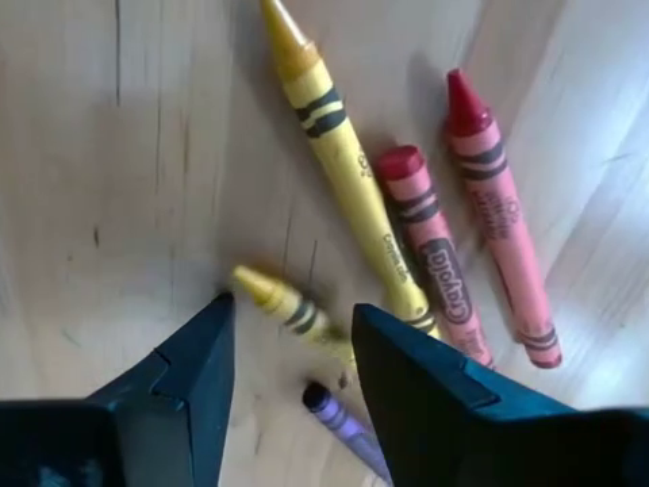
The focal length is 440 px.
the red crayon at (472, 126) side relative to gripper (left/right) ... right
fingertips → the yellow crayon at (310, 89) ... 0.057 metres
